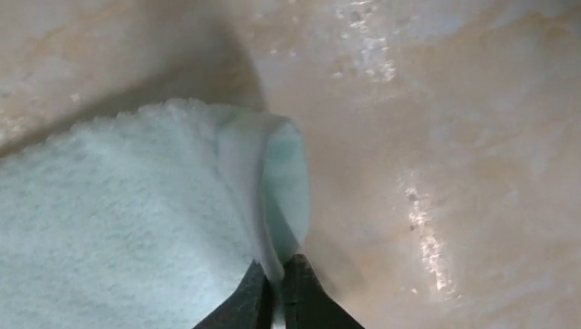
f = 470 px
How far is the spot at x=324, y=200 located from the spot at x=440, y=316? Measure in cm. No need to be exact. Roughly 9 centimetres.
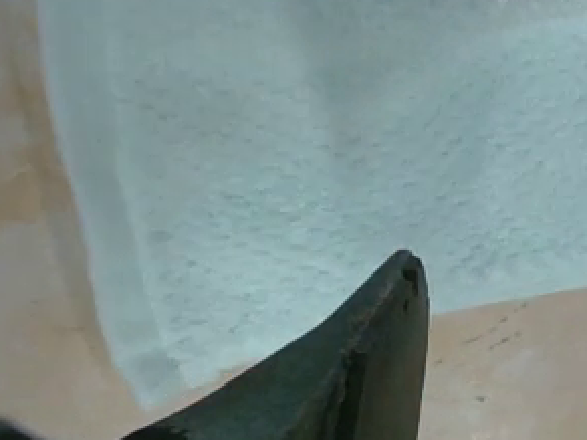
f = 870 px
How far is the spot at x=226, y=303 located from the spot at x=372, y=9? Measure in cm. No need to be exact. Roughly 8 centimetres.
